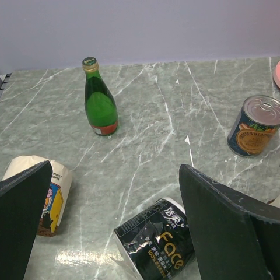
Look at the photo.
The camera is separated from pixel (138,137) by 0.53 m.
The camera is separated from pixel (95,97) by 0.44 m.
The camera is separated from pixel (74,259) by 0.38 m.
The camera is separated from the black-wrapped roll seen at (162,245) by 0.30 m.
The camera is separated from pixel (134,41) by 0.64 m.
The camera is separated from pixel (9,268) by 0.09 m.
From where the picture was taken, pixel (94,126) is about 0.50 m away.
